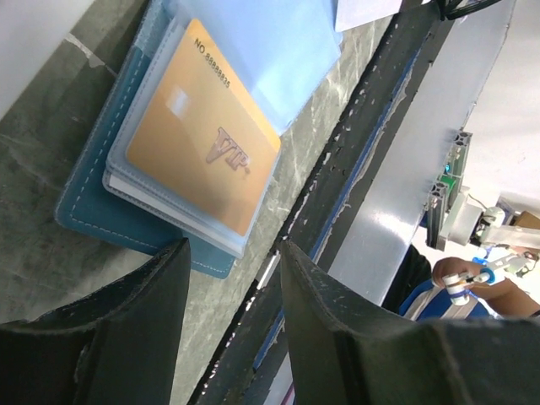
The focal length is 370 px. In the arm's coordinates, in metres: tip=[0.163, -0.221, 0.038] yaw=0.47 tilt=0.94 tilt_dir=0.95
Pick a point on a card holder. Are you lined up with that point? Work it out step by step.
Card holder: at (91, 202)
Going straight down, the gripper lands at: (210, 235)
Error right in the image ≈ -0.047 m
Error up in the image ≈ 0.035 m
Image right, in the arm's axes = (cos(yaw), sin(yaw)) = (cos(0.47), sin(0.47)) = (0.892, 0.453)
Image up, in the arm's axes = (-sin(yaw), cos(yaw)) = (-0.453, 0.892)
Move = error right · image right + error up · image up = -0.047 · (0.892, 0.453) + 0.035 · (-0.453, 0.892) = (-0.058, 0.010) m
Goal = tip + move = (0.163, -0.221) + (-0.058, 0.010) = (0.105, -0.211) m
Length of the move = √((-0.058)² + 0.010²) = 0.059 m
Lined up (within 0.02 m)? 0.059 ≥ 0.02, so no
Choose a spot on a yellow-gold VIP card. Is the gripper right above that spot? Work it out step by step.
Yellow-gold VIP card: at (201, 139)
Going straight down, the gripper lands at: (210, 235)
Error right in the image ≈ -0.003 m
Error up in the image ≈ 0.043 m
Image right, in the arm's axes = (cos(yaw), sin(yaw)) = (cos(0.47), sin(0.47)) = (0.892, 0.453)
Image up, in the arm's axes = (-sin(yaw), cos(yaw)) = (-0.453, 0.892)
Move = error right · image right + error up · image up = -0.003 · (0.892, 0.453) + 0.043 · (-0.453, 0.892) = (-0.022, 0.037) m
Goal = tip + move = (0.163, -0.221) + (-0.022, 0.037) = (0.141, -0.184) m
Length of the move = √((-0.022)² + 0.037²) = 0.043 m
Lined up (within 0.02 m)? 0.043 ≥ 0.02, so no
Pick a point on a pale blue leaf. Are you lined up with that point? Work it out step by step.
Pale blue leaf: at (281, 51)
Going straight down, the gripper lands at: (210, 235)
Error right in the image ≈ 0.057 m
Error up in the image ≈ 0.069 m
Image right, in the arm's axes = (cos(yaw), sin(yaw)) = (cos(0.47), sin(0.47)) = (0.892, 0.453)
Image up, in the arm's axes = (-sin(yaw), cos(yaw)) = (-0.453, 0.892)
Move = error right · image right + error up · image up = 0.057 · (0.892, 0.453) + 0.069 · (-0.453, 0.892) = (0.020, 0.087) m
Goal = tip + move = (0.163, -0.221) + (0.020, 0.087) = (0.183, -0.134) m
Length of the move = √(0.020² + 0.087²) = 0.089 m
Lined up (within 0.02 m)? 0.089 ≥ 0.02, so no
